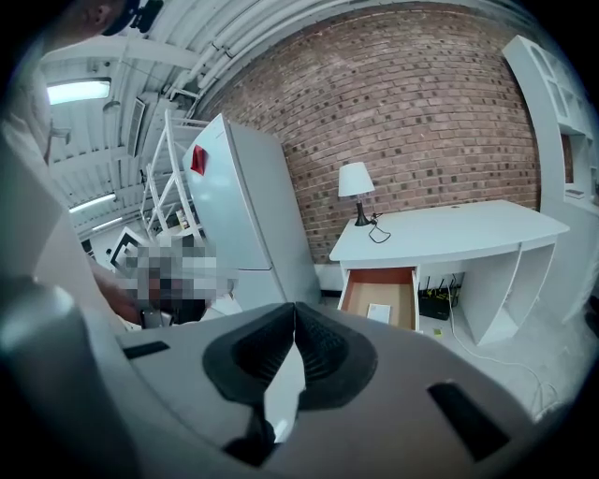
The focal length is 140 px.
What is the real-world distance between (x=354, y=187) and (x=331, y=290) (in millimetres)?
1005

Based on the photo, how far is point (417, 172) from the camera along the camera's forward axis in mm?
738

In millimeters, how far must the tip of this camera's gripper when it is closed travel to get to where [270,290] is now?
780

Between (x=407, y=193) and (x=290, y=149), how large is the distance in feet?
3.151

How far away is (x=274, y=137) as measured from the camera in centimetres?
95.5

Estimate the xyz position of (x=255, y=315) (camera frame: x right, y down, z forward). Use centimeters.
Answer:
(-2.8, 5.1, 8.2)

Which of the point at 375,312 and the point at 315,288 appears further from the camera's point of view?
the point at 315,288

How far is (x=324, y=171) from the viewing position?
3.374 ft

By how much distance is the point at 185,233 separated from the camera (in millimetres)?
954

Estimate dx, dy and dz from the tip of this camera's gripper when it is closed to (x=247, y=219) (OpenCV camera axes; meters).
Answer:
(-0.245, -0.138, 0.575)

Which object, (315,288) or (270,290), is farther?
(315,288)

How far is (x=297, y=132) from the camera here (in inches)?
39.19

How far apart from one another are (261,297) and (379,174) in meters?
1.174

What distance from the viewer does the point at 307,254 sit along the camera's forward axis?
3.980 ft

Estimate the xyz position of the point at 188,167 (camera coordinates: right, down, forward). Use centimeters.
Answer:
(-73.7, -46.1, 75.9)

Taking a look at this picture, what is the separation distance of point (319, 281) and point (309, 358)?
1355 mm

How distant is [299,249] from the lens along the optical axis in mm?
1091

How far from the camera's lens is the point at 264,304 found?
90.8 centimetres

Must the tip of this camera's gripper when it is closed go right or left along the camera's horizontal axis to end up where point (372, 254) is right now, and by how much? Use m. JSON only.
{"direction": "right", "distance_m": 0.283}

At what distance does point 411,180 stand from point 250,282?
4.205 feet

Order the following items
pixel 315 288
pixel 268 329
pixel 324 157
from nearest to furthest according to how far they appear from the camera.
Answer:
1. pixel 268 329
2. pixel 324 157
3. pixel 315 288

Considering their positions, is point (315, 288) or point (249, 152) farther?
point (315, 288)

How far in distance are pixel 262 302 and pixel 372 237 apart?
80.2 cm

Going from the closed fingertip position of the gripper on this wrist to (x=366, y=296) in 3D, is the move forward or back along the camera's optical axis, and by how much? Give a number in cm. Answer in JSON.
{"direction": "forward", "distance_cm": 50.6}

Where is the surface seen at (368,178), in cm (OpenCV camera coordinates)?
(39.9, -33.1, 72.5)

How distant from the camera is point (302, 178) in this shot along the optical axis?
3.691ft

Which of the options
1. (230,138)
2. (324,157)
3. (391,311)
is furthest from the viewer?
(324,157)
